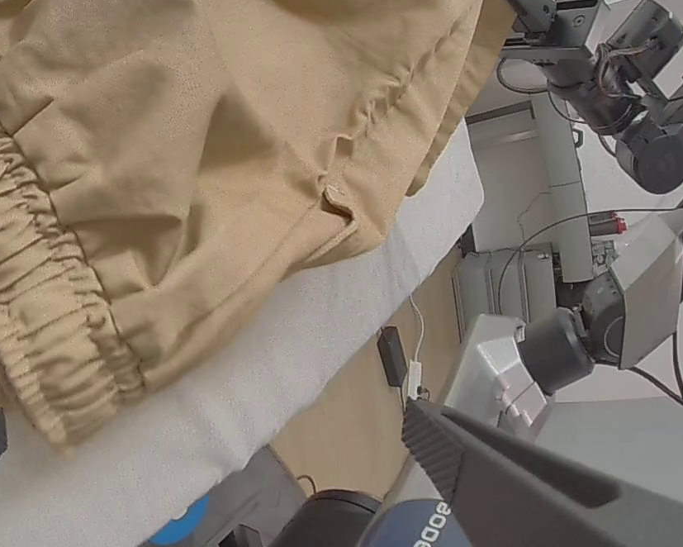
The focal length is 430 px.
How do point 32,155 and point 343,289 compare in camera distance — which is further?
point 343,289

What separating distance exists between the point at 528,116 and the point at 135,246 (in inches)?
106.09

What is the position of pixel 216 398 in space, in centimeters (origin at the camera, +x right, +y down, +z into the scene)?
(-7.0, 7.6, 24.8)

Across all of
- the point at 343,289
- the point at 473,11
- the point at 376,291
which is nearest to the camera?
the point at 473,11

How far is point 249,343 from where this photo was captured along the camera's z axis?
27.7cm

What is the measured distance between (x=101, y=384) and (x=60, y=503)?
0.11 m

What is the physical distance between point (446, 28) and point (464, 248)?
264.2 cm

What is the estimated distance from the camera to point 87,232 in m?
0.10

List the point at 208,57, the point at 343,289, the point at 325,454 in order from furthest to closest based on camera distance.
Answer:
1. the point at 325,454
2. the point at 343,289
3. the point at 208,57

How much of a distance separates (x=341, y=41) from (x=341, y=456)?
1.29 m

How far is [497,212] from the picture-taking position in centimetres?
265.0

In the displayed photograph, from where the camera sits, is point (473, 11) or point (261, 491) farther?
point (261, 491)

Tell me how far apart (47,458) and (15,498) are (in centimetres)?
2.3

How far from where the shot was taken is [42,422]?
0.09 metres

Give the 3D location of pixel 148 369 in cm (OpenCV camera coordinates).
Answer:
(-5.0, 2.7, 10.6)

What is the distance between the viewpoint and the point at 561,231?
2.41m

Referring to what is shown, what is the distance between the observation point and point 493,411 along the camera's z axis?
1.417 ft

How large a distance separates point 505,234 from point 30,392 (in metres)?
2.82

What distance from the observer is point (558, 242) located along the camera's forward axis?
241.8cm

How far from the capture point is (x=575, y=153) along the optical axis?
2247 millimetres

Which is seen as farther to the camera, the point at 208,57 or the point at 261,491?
the point at 261,491

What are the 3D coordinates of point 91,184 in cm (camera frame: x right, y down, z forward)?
(-6.2, -2.2, 9.4)

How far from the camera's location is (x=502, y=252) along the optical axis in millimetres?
2606
